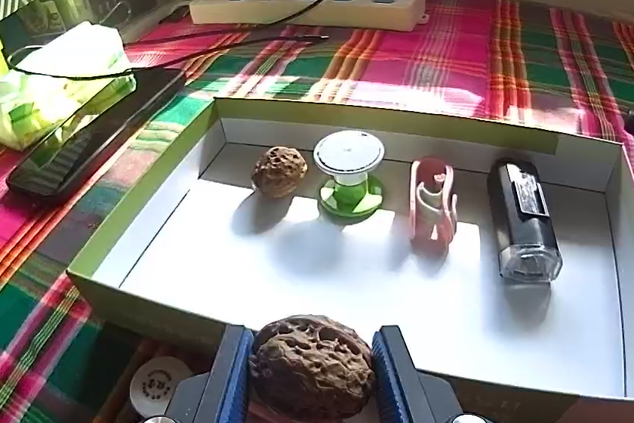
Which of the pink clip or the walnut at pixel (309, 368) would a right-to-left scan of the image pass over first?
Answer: the pink clip
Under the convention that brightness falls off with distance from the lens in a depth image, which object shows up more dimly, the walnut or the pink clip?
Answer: the pink clip
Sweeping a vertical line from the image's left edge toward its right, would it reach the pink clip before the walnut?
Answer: no
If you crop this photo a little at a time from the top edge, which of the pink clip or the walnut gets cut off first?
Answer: the pink clip
